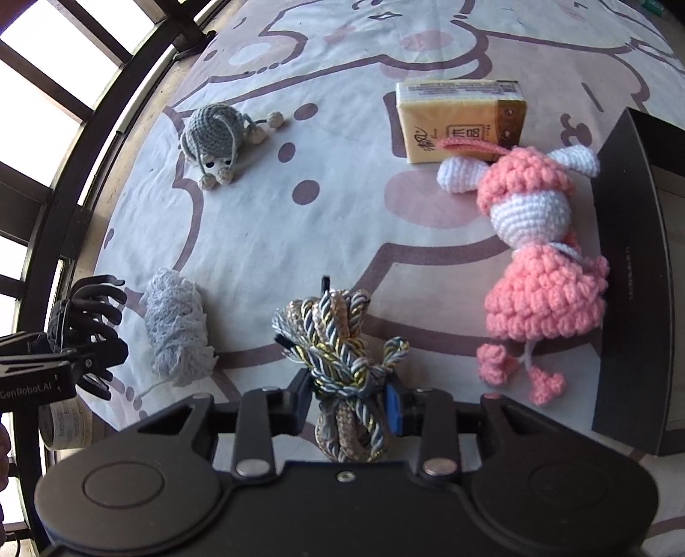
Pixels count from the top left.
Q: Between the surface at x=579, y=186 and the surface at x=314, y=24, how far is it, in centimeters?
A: ~33.5 centimeters.
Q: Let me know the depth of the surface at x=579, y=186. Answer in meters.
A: ~0.164 meters.
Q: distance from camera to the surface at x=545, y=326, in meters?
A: ~0.121 meters.
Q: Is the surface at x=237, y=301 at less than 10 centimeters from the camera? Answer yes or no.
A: No.
